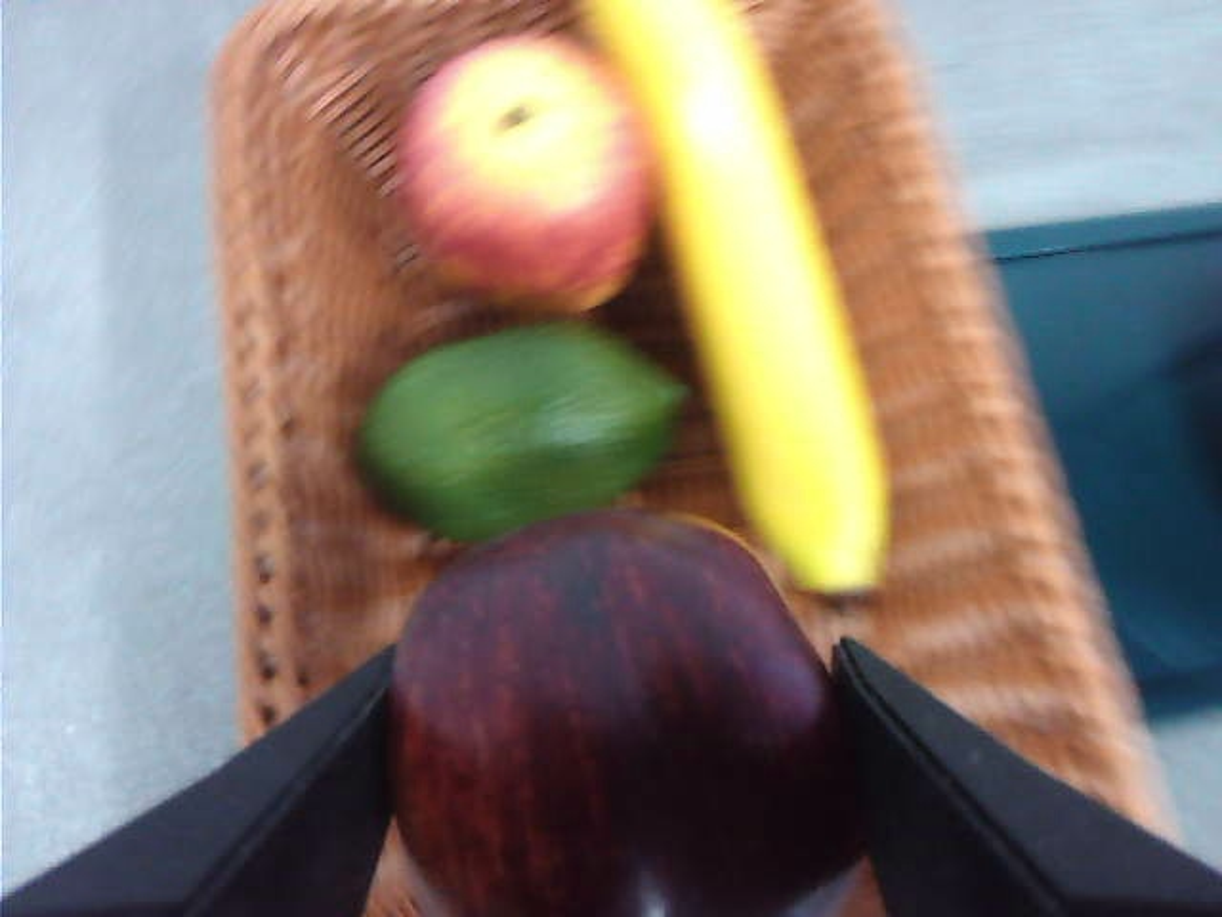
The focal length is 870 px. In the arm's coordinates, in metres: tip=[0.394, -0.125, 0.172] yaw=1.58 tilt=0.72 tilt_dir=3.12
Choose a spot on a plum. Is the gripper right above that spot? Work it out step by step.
Plum: pixel (623, 719)
Where the gripper would land: (632, 668)
Error right in the picture ≈ -0.002 m
Error up in the picture ≈ -0.009 m
Picture right, in the arm's axes = (cos(yaw), sin(yaw)) = (cos(1.58), sin(1.58)) = (-0.009, 1.000)
Picture up, in the arm's axes = (-sin(yaw), cos(yaw)) = (-1.000, -0.009)
Move = error right × picture right + error up × picture up = -0.002 × (-0.009, 1.000) + (-0.009) × (-1.000, -0.009) = (0.009, -0.002) m
New position = tip + move = (0.394, -0.125) + (0.009, -0.002) = (0.403, -0.127) m
Distance to move = √(0.009² + (-0.002)²) = 0.009 m
Lined up (within 0.02 m)? 0.009 < 0.02, so yes
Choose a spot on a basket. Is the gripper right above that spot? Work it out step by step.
Basket: pixel (287, 383)
Where the gripper would land: (632, 668)
Error right in the picture ≈ -0.085 m
Error up in the picture ≈ 0.083 m
Picture right, in the arm's axes = (cos(yaw), sin(yaw)) = (cos(1.58), sin(1.58)) = (-0.009, 1.000)
Picture up, in the arm's axes = (-sin(yaw), cos(yaw)) = (-1.000, -0.009)
Move = error right × picture right + error up × picture up = -0.085 × (-0.009, 1.000) + 0.083 × (-1.000, -0.009) = (-0.082, -0.086) m
New position = tip + move = (0.394, -0.125) + (-0.082, -0.086) = (0.312, -0.211) m
Distance to move = √((-0.082)² + (-0.086)²) = 0.119 m
Lined up (within 0.02 m)? 0.119 ≥ 0.02, so no
